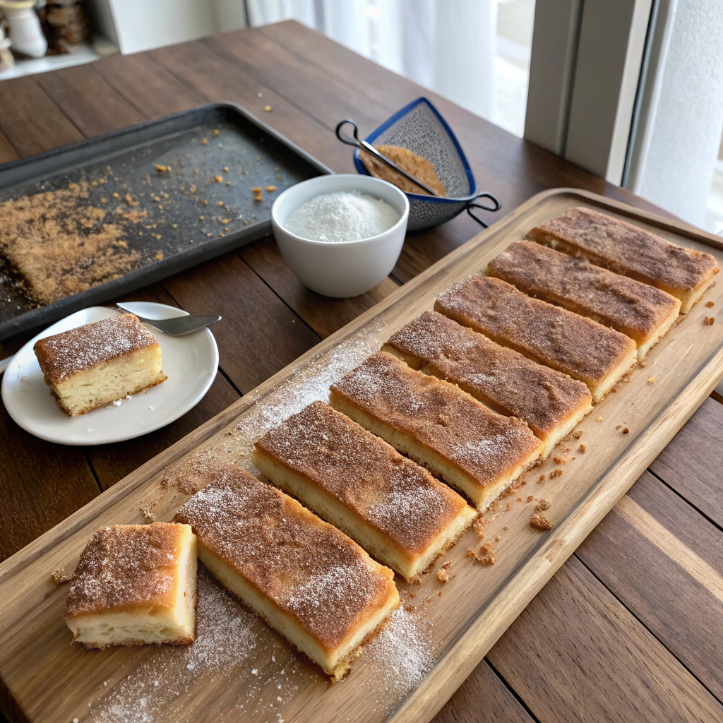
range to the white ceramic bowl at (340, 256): 75.0 cm
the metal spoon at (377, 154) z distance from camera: 82.0 cm
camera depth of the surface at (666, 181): 95.5 cm
